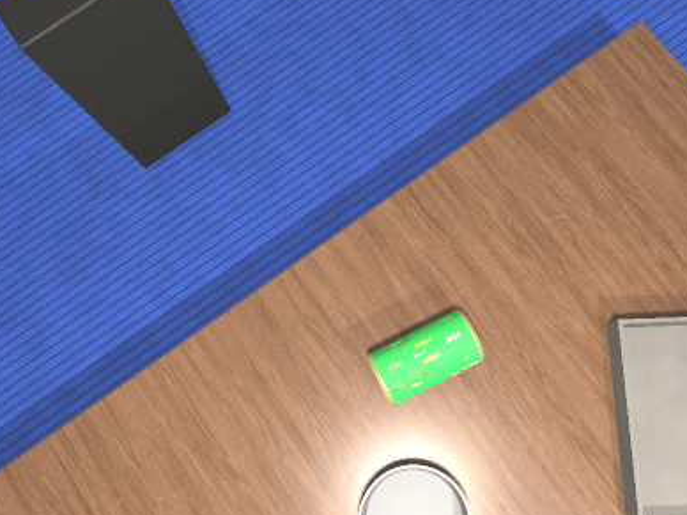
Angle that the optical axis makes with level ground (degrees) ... 74
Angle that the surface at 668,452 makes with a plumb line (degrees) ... 90
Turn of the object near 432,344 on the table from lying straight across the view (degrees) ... 26
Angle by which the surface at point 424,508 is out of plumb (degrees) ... 90
